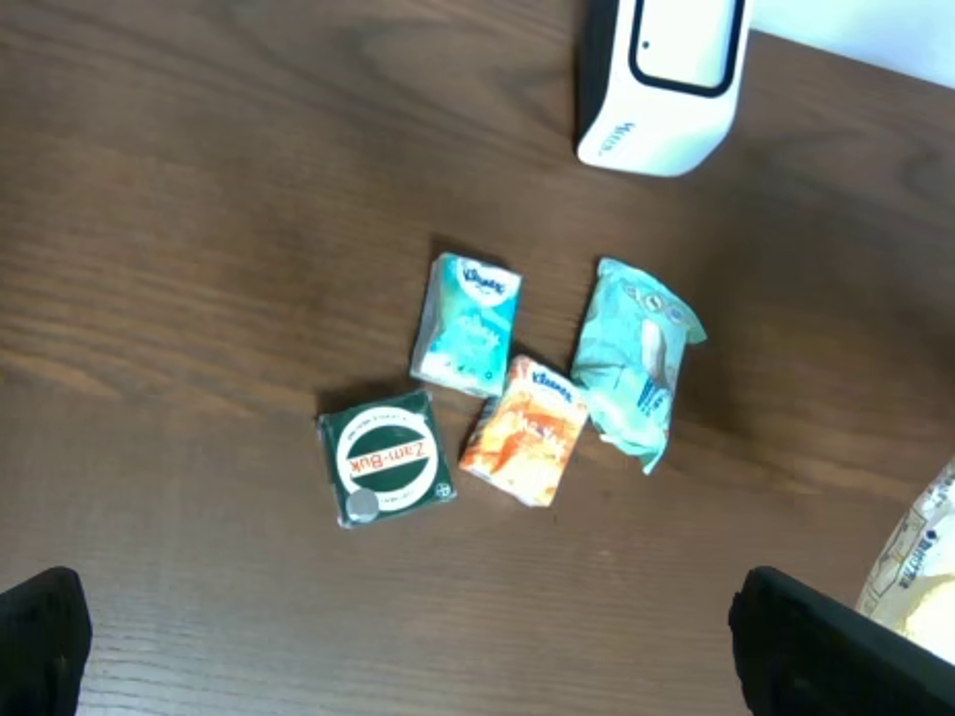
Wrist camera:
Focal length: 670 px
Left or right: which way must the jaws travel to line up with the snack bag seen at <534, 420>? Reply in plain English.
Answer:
In the photo, the snack bag seen at <534, 420> is found to the right of the gripper.
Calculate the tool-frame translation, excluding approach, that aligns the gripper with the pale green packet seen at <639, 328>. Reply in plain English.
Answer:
The alignment correction needed for the pale green packet seen at <639, 328> in gripper coordinates is 14 cm right and 8 cm down.
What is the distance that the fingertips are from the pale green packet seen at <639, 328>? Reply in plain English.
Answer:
The distance from the fingertips to the pale green packet seen at <639, 328> is 35 cm.
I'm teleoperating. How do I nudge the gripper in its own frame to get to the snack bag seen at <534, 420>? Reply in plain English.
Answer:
The hand-frame displacement from the fingertips to the snack bag seen at <534, 420> is 7 cm right, 12 cm down and 26 cm forward.
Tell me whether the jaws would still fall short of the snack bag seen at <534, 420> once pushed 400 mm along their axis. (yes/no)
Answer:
No
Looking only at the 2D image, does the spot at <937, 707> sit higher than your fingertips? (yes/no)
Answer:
No.
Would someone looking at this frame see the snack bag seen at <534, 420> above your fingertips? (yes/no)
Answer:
Yes.
